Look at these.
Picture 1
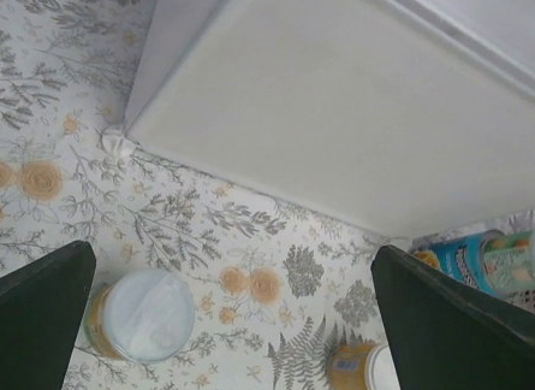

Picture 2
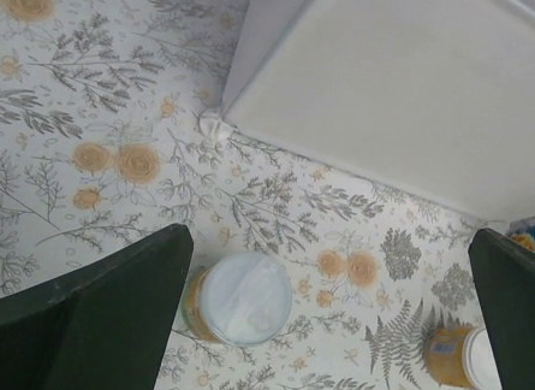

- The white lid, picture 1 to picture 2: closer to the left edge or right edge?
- Right edge
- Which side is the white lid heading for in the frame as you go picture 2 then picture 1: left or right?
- Left
